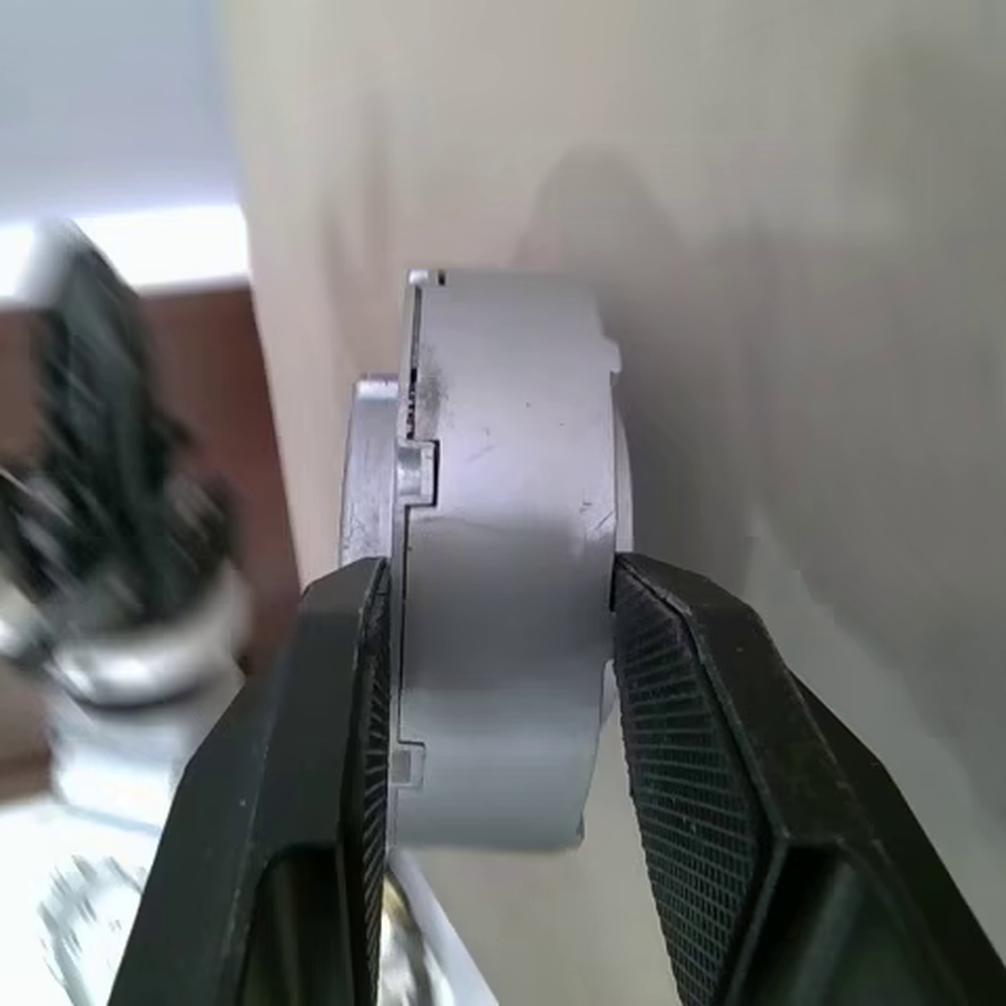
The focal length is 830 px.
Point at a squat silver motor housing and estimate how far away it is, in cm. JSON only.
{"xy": [485, 476], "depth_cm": 9.5}
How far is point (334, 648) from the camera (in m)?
0.074
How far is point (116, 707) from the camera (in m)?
0.277
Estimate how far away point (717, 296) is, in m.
0.116
